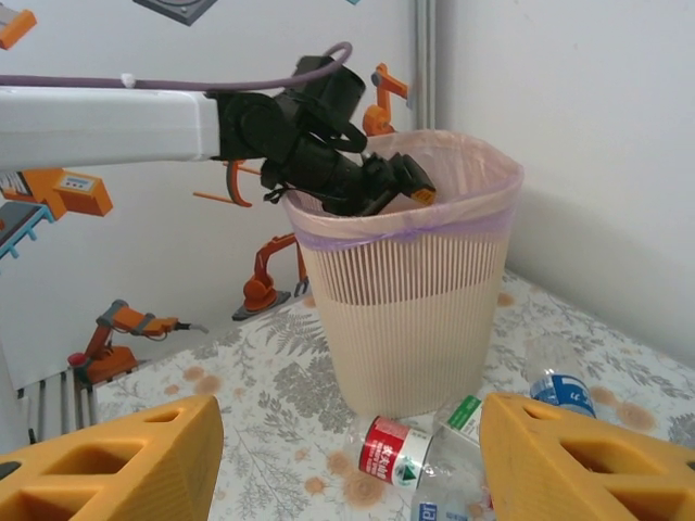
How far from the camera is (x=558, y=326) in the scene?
66.4 cm

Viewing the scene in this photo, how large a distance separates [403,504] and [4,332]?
24.03 inches

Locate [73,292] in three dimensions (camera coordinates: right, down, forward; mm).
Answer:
(-424, 51, 653)

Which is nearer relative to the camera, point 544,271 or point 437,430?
point 437,430

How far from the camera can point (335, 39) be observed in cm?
71.1

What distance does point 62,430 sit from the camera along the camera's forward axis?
59.0 cm

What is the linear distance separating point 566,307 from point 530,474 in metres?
0.711

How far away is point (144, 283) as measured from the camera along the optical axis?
709 mm

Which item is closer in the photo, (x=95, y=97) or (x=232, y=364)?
(x=95, y=97)

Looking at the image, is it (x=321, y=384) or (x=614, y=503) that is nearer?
(x=614, y=503)

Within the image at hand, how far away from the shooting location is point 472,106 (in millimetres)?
814

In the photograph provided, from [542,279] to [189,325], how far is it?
0.662m

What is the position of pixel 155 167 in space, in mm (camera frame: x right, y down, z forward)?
(-292, -139, 646)

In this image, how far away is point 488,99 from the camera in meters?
0.778

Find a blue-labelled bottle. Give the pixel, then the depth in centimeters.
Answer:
(559, 389), 48.8 centimeters

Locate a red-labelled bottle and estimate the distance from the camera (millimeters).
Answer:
[391,447], 444 millimeters

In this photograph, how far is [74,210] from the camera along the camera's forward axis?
0.610 metres

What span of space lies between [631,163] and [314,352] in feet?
1.763

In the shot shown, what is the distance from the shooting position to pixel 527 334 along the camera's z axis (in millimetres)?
656
